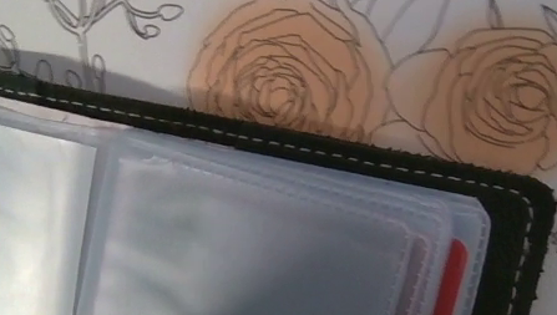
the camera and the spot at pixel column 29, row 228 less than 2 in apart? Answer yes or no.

No

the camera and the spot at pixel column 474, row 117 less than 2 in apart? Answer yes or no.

No

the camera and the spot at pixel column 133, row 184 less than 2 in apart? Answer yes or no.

No

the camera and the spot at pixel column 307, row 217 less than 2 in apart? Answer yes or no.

No

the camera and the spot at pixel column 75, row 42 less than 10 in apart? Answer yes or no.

Yes

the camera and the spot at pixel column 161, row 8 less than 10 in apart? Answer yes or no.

Yes

